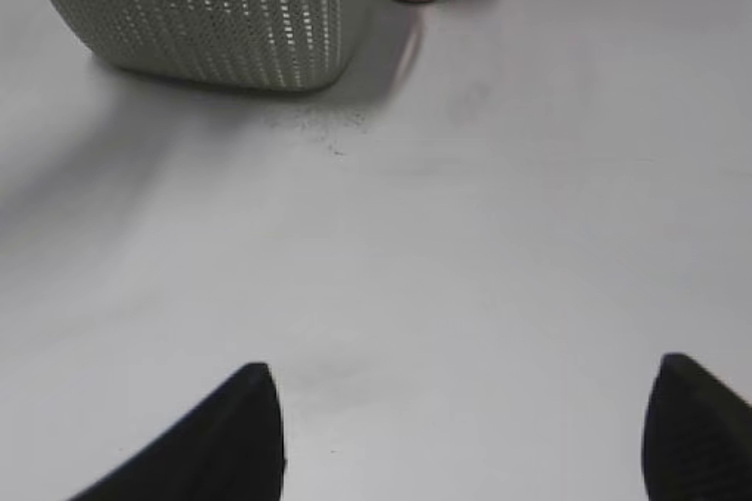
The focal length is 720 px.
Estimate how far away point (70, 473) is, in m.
0.319
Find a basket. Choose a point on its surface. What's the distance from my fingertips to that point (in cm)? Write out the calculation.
Where the fingertips would meet: at (469, 419), depth ≈ 12.1 cm
Basket: at (222, 22), depth ≈ 41.0 cm
Forward = object depth − fingertip depth = 41.0 − 12.1 = 28.9 cm
Right of the fingertips ≈ -14.1 cm
Down from the fingertips ≈ -16.3 cm
Distance = √(forward² + right² + down²) = √(28.9² + (-14.1)² + (-16.3)²) = 36.1 cm
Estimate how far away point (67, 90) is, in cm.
46.8
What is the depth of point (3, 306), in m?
0.371
